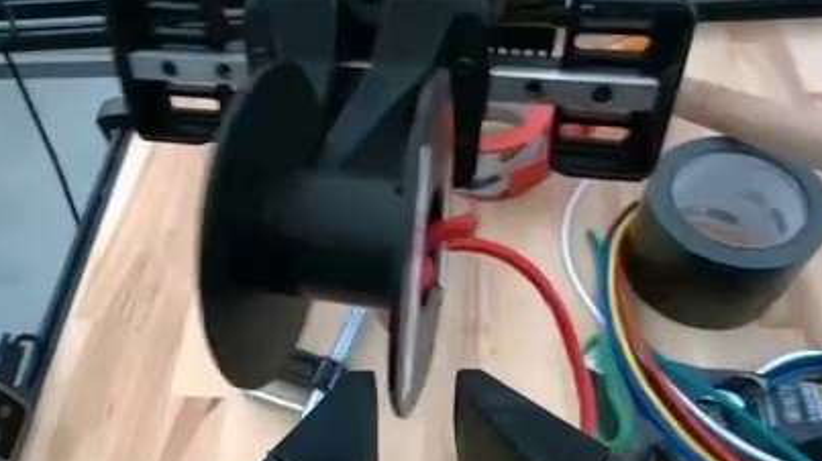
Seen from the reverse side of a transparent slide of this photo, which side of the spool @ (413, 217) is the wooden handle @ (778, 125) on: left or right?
left
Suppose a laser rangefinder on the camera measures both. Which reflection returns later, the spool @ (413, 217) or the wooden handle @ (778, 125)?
the wooden handle
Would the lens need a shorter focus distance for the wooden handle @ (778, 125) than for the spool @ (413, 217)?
no
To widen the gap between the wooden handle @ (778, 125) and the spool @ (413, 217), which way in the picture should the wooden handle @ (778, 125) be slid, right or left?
right
